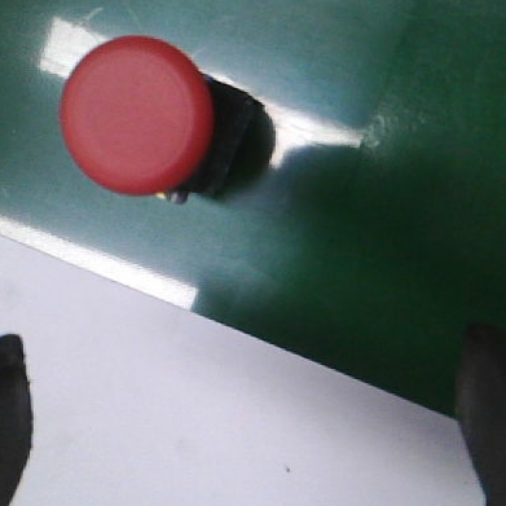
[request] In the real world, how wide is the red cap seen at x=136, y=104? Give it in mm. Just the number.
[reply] 36
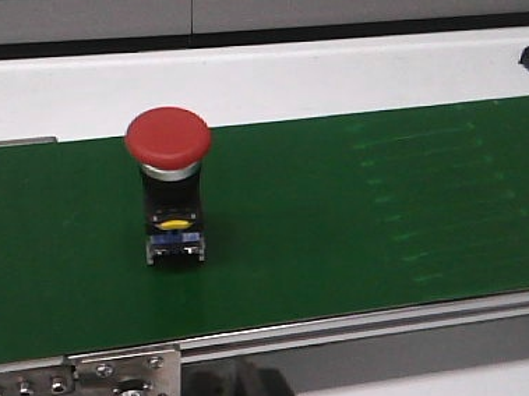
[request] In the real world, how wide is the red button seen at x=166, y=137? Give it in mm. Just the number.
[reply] 37
